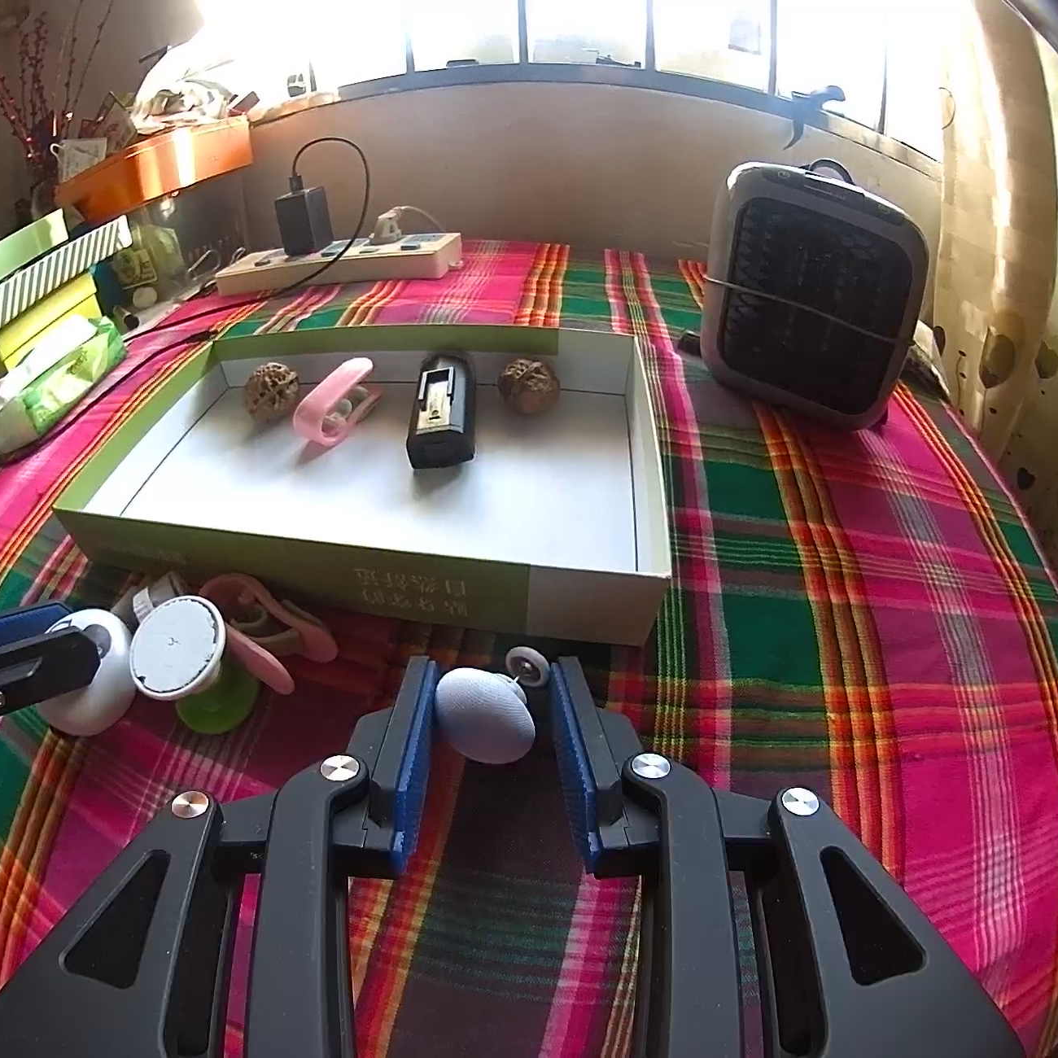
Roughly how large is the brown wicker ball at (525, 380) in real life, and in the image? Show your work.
Actual span ≈ 2.7 cm
Endpoints: (512, 361), (546, 410)
Span in pixels = √((546 − 512)² + (410 − 361)²) = 60 px
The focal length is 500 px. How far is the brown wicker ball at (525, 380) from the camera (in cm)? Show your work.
Depth = focal length × actual span / span in pixels = 500 × 2.7 / 60 = 22.5 cm
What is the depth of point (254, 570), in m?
0.15
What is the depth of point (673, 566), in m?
0.17
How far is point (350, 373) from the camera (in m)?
0.22
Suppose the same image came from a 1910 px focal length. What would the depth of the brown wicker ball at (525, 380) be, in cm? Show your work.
Depth = focal length × actual span / span in pixels = 1910 × 2.7 / 60 = 86.0 cm
